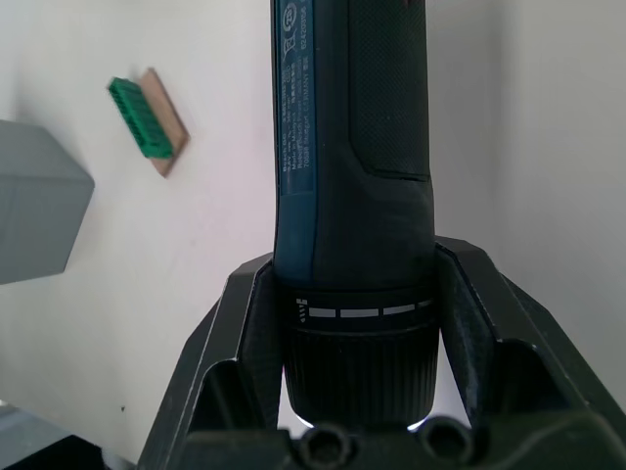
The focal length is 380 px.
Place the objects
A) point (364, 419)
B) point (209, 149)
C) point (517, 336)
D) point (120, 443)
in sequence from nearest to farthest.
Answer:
1. point (517, 336)
2. point (364, 419)
3. point (209, 149)
4. point (120, 443)

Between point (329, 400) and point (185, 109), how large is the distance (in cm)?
16.0

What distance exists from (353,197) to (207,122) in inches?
5.22

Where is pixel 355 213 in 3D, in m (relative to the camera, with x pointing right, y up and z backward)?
(0.009, 0.004, -0.075)

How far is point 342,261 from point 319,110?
0.030 meters

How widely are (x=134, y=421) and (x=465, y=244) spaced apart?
221 mm

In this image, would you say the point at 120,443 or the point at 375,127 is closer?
the point at 375,127

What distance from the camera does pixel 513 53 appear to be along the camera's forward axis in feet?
0.381

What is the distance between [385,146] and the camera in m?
0.076

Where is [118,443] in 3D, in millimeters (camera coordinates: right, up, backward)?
(-116, -126, -228)

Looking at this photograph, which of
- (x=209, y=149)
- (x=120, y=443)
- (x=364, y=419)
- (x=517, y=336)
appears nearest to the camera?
(x=517, y=336)

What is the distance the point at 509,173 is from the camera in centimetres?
11.9

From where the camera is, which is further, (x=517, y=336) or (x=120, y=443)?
(x=120, y=443)

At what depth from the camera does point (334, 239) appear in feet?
0.251

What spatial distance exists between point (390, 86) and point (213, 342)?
2.30 inches

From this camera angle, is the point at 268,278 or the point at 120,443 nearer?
the point at 268,278

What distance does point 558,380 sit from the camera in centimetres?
5.7

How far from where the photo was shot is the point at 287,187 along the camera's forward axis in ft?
0.270

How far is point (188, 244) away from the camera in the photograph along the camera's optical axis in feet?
0.637

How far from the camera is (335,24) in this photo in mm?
73

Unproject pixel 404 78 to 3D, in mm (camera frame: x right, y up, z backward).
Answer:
(19, 31, -77)

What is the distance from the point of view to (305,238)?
7.9 centimetres

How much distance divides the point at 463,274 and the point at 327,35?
0.053 meters
